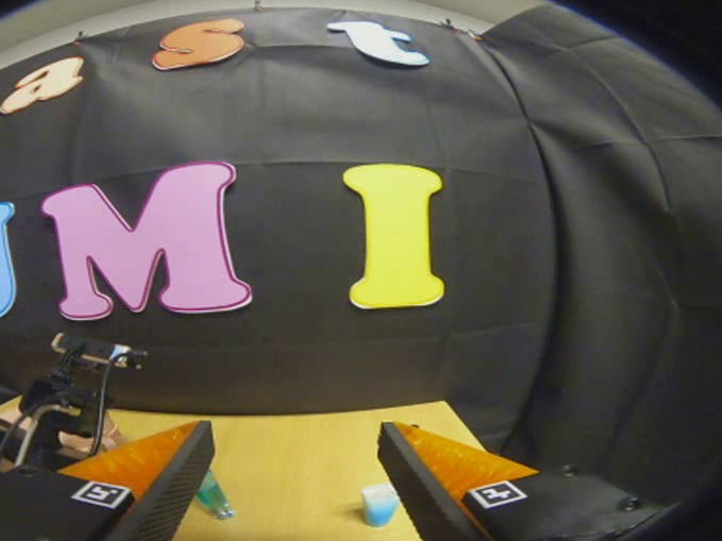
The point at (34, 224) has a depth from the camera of 0.353 m.
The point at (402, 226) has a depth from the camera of 0.522 m.
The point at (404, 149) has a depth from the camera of 0.505 m.
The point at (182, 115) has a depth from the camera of 0.411 m.
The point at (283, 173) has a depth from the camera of 0.466 m.
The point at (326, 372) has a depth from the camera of 0.543 m.
